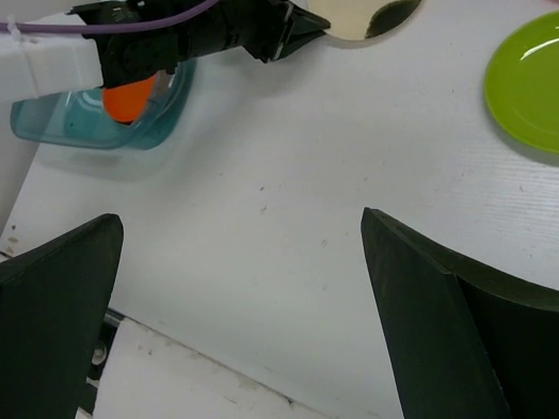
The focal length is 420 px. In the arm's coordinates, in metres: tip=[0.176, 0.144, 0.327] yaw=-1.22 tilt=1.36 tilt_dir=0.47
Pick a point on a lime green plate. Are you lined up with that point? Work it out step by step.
Lime green plate: at (548, 78)
Spot straight below the gripper: (417, 309)
Error right in the picture ≈ 0.157 m
Error up in the picture ≈ 0.194 m
Picture right, in the arm's axes = (cos(yaw), sin(yaw)) = (cos(-1.22), sin(-1.22)) = (0.344, -0.939)
Picture up, in the arm's axes = (-sin(yaw), cos(yaw)) = (0.939, 0.344)
Move = error right × picture right + error up × picture up = 0.157 × (0.344, -0.939) + 0.194 × (0.939, 0.344) = (0.236, -0.081) m
Goal = tip + move = (0.176, 0.144) + (0.236, -0.081) = (0.412, 0.063) m
Distance to move = √(0.236² + (-0.081)²) = 0.250 m
Lined up (within 0.02 m)? 0.250 ≥ 0.02, so no
